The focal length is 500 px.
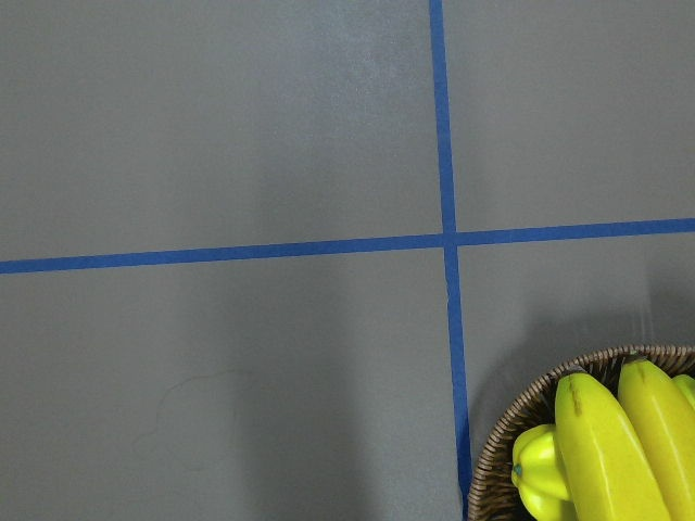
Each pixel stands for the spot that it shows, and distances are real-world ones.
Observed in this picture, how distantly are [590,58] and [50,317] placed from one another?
462mm

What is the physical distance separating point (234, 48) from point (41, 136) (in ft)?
0.563

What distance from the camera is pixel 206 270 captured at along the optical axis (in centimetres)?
38.8

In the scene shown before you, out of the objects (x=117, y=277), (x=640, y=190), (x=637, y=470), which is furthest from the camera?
(x=117, y=277)

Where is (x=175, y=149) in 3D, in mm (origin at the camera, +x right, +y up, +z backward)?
(-136, 86, -395)

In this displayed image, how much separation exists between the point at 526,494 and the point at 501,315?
0.121 m

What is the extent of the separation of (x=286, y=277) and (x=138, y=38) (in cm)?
22.8

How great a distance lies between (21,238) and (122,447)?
0.185 meters

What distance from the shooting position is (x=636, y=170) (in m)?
0.368

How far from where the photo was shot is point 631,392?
0.292 meters

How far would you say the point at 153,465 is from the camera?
38.3 cm

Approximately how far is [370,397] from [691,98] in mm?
324

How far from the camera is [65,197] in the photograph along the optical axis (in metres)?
0.400

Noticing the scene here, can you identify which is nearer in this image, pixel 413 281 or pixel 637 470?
pixel 637 470

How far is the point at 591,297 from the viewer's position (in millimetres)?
365

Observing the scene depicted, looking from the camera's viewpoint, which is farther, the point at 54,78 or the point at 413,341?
the point at 54,78

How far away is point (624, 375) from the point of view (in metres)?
0.302

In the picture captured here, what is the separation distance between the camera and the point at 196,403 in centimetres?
38.3

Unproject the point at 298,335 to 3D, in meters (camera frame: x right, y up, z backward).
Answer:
(-0.038, -0.059, -0.379)

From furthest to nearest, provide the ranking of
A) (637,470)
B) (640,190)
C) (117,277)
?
(117,277) → (640,190) → (637,470)

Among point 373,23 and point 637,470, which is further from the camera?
point 373,23

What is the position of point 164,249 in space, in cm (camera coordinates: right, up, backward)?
(-14.3, 0.7, -39.1)

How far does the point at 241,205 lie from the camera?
389 millimetres
